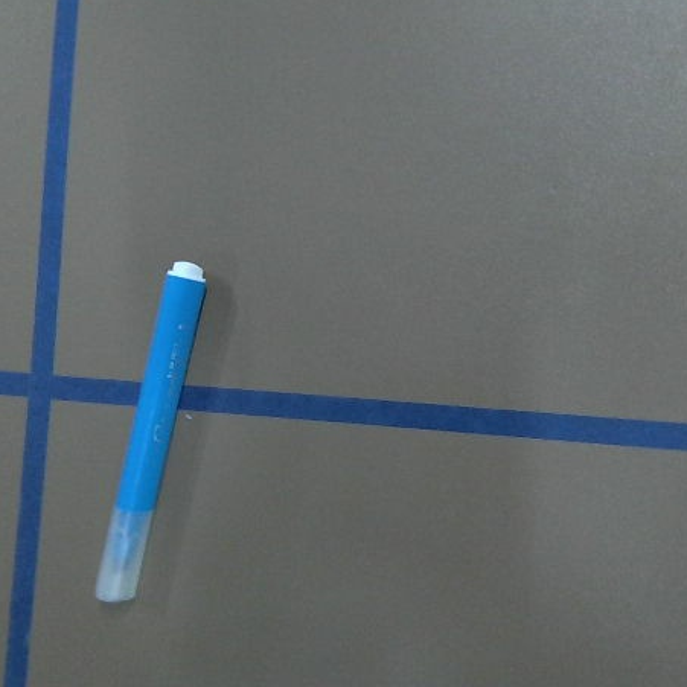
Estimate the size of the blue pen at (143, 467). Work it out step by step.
Real size ≈ 13.3 cm
Edges: (113, 600), (190, 264)
Size in the image = √((190 - 113)² + (600 - 264)²) = 345 px
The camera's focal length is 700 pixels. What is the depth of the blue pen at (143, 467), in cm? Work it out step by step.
Depth = focal length · real size / size in the image = 700 · 13.3 / 345 = 27.0 cm
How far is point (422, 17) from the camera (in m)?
0.277
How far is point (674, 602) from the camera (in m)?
0.255
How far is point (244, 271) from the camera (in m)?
0.281
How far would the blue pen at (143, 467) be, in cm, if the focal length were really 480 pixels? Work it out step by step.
Depth = focal length · real size / size in the image = 480 · 13.3 / 345 = 18.5 cm
